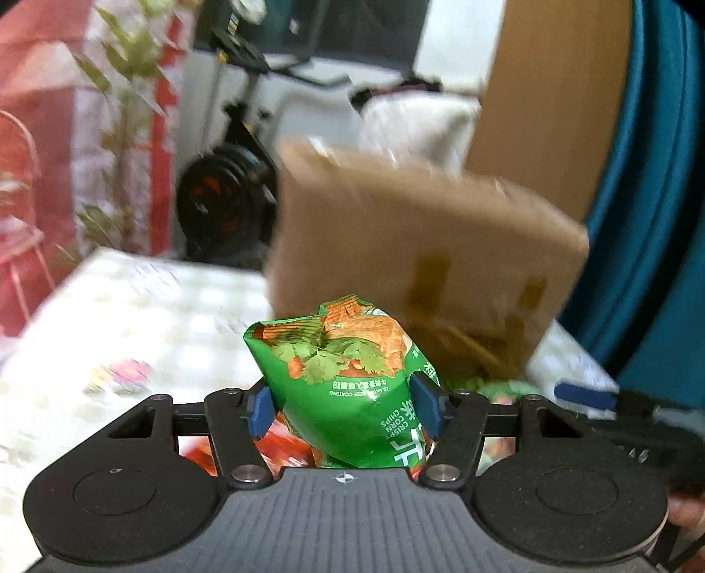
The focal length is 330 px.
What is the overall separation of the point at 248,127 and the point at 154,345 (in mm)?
1022

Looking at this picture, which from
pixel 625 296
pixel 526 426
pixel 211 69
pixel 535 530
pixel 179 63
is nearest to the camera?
pixel 535 530

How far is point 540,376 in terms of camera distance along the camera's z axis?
1.375ft

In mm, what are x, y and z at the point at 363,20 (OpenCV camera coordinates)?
(72, -1251, 1096)

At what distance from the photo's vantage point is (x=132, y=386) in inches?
10.56

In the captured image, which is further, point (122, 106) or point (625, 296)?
point (122, 106)

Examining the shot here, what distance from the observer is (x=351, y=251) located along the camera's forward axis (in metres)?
0.244

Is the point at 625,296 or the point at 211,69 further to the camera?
the point at 211,69

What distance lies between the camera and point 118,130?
0.661m

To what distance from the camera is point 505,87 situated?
20.90 inches

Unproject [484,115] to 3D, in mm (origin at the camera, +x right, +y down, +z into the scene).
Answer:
(289, -385, 578)

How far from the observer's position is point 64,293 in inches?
13.47

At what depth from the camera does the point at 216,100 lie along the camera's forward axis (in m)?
1.312

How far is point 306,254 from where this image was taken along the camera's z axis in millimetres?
244

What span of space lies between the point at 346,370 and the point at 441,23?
1.399 m

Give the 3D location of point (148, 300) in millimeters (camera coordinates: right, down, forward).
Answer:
(-264, 4, 382)

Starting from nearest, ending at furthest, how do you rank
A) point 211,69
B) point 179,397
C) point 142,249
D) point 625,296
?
point 179,397
point 625,296
point 142,249
point 211,69

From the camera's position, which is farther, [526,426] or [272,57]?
[272,57]

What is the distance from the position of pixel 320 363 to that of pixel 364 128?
2.987 feet

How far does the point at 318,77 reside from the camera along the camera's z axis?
45.69 inches

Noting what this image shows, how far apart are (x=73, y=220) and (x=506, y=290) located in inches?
38.19

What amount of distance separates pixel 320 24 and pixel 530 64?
114.2cm

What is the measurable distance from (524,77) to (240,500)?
30.77 inches
